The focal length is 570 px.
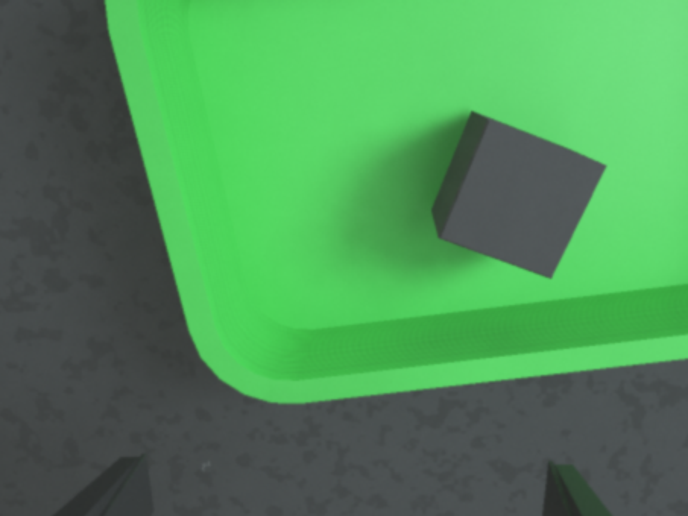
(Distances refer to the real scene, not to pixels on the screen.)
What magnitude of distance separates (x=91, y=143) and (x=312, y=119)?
0.252 ft

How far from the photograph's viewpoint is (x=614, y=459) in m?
0.222

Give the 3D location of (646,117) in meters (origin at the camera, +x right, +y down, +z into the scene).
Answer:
(0.098, -0.045, 0.175)

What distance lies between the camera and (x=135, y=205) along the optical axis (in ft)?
0.675

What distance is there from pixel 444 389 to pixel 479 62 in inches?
4.77

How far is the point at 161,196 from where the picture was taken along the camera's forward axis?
0.524 feet

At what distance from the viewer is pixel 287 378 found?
17.6cm

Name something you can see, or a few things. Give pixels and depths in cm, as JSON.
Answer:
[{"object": "tray", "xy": [542, 26], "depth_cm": 16.9}, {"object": "block", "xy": [514, 195], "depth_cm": 15.1}]

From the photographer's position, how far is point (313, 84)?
18.1 cm

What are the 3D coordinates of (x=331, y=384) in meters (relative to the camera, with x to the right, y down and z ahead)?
(-0.003, 0.039, 0.174)

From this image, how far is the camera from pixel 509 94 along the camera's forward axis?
0.177 meters

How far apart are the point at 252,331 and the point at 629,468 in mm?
162

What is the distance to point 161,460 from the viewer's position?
24.0 centimetres

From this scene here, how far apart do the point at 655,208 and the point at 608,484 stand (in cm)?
11.9

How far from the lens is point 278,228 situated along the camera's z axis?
0.648 ft
